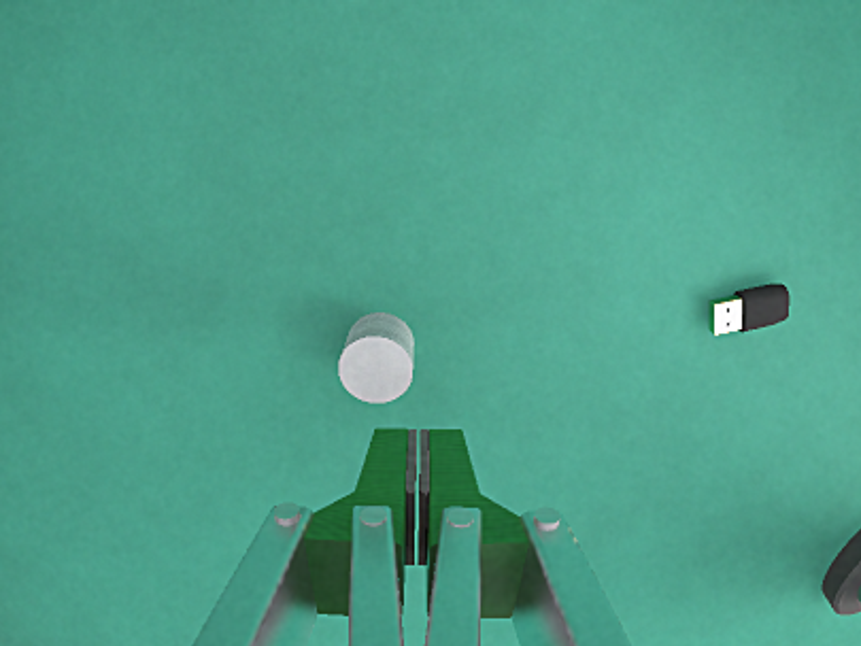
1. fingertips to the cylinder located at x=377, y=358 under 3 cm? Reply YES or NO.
NO
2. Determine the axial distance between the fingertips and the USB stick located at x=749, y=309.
0.050 m in the pointing direction.
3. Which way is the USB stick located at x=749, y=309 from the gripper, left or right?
Pretty sure it's right.
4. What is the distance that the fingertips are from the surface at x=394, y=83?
About 0.108 m from the surface at x=394, y=83.
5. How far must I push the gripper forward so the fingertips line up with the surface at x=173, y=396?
0.061 m more.
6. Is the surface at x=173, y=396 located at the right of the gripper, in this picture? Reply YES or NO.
NO
